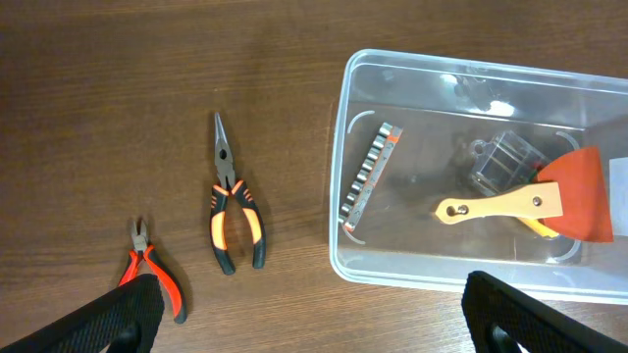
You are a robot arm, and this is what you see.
Q1. How much do the fingers need to go left or right to get in line with the wooden handle @ (x=531, y=202)?
A1. 8.4 in right.

Q2. How far in front of the end effector tip, along its axis, is the container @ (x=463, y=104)?
A2. ~11.0 in.

Q3. How far must you still advance to be level with the wooden handle @ (x=531, y=202)?
A3. ~7.8 in.

Q4. do i go right to grab the container?
A4. Yes.

